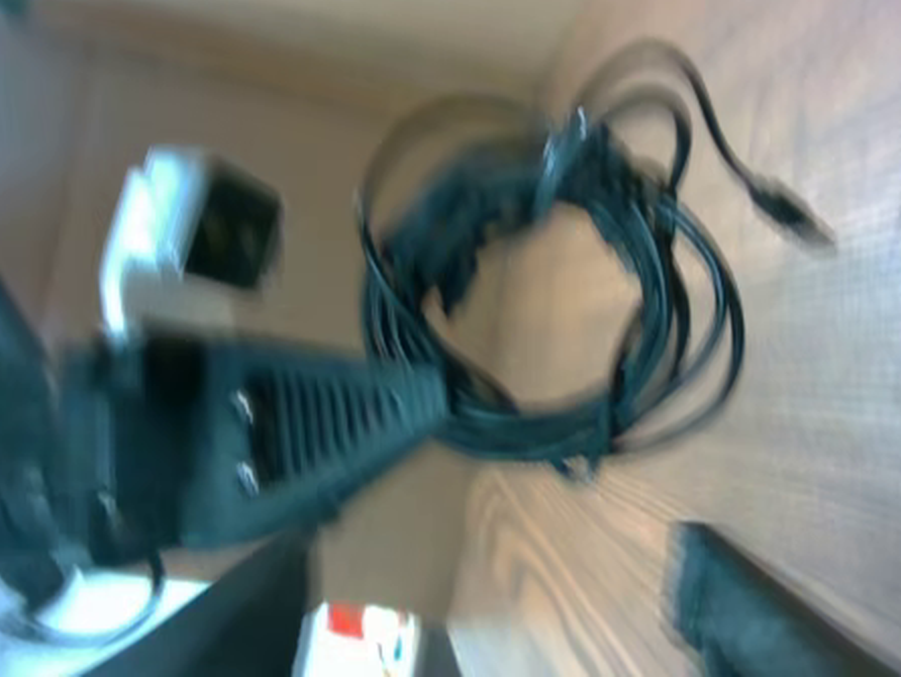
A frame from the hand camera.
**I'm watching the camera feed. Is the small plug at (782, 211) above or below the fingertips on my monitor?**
Above.

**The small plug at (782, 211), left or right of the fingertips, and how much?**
Right 4.9 in.

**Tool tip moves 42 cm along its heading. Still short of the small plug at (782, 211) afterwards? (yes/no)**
No.

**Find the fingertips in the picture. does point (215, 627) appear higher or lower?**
Lower.

